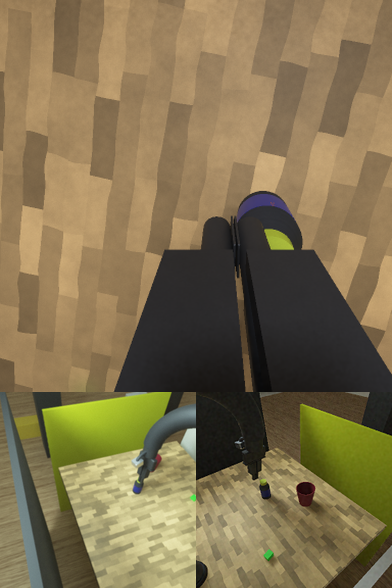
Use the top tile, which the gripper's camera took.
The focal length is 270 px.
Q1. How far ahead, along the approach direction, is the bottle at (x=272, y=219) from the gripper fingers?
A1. About 33mm.

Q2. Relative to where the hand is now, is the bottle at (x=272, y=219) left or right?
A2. Pretty sure it's right.

